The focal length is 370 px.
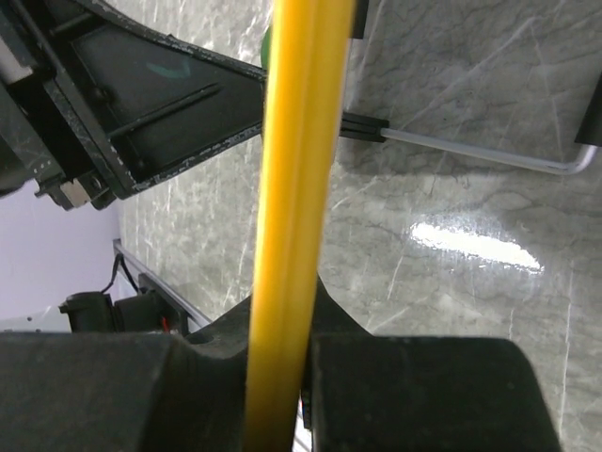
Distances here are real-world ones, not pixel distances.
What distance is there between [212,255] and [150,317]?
0.708 feet

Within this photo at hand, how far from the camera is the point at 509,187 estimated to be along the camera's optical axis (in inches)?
6.59

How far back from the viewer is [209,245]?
43.0cm

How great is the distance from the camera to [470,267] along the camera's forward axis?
0.613 feet

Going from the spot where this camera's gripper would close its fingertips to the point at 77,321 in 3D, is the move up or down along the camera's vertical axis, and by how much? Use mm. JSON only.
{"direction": "down", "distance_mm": 114}

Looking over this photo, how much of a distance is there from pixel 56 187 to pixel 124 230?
67.2cm

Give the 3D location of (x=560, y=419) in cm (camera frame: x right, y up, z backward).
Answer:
(11.3, -8.7, -16.4)

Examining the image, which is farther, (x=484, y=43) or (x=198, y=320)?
(x=198, y=320)

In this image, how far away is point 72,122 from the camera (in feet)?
0.443

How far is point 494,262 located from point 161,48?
0.174 m

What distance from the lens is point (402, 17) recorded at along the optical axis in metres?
0.197

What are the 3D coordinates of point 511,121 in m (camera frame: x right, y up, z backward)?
(0.090, 0.046, -0.163)

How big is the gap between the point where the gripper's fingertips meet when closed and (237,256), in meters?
0.239

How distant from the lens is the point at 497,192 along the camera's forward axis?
0.172 metres

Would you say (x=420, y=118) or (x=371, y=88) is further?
(x=371, y=88)

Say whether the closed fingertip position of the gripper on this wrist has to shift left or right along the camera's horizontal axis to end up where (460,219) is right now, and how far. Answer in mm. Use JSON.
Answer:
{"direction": "right", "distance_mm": 83}

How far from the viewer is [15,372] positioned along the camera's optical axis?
0.031m

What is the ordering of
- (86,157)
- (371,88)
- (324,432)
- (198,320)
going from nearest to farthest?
(324,432), (86,157), (371,88), (198,320)

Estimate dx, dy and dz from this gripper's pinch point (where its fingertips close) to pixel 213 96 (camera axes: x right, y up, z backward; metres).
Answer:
(-0.033, 0.070, 0.000)

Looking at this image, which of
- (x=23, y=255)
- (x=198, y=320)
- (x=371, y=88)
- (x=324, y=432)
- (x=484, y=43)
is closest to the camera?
(x=324, y=432)

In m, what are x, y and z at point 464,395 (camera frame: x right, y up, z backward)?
(0.013, -0.014, -0.030)

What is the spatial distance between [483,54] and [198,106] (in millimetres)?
130

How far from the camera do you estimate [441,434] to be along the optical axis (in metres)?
0.028

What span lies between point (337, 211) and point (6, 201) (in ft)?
2.342

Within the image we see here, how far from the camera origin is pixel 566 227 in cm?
15.2

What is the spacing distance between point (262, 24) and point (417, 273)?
227 mm
